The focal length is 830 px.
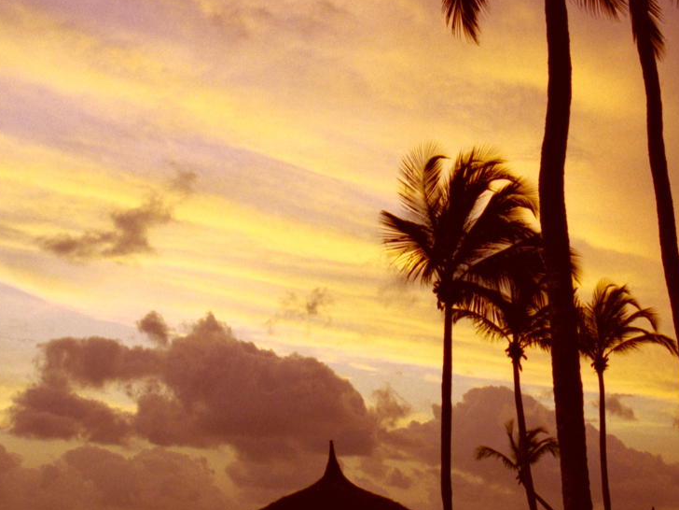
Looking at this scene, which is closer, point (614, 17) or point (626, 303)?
point (614, 17)

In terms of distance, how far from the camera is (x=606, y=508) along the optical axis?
944 inches

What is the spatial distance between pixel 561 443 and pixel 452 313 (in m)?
11.2

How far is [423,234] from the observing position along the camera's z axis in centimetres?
1693

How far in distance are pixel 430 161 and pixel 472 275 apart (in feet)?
8.39

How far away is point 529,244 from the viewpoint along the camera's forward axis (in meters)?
17.2

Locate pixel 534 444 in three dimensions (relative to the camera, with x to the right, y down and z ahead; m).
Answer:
(5.39, 5.21, 22.20)

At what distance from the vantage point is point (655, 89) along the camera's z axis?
10250 millimetres

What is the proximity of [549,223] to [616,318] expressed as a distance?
16.6 metres

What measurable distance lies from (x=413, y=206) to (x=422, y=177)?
2.15ft

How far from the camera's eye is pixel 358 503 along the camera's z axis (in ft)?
36.3

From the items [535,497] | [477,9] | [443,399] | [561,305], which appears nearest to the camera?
[561,305]

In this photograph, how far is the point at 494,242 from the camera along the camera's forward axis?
16.8 m

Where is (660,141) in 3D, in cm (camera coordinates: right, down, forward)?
(402, -142, 1008)

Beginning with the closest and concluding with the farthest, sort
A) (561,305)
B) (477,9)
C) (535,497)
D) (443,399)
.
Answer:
(561,305) < (477,9) < (443,399) < (535,497)

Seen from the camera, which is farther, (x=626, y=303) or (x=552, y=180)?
(x=626, y=303)

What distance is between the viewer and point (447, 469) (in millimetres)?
15973

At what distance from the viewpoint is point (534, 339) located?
20.4m

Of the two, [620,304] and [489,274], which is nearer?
[489,274]

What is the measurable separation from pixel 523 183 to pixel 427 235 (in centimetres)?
231

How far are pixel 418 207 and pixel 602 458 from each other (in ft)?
36.7

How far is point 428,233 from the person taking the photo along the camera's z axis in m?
17.0

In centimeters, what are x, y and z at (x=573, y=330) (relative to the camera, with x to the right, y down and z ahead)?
(203, 65, 701)
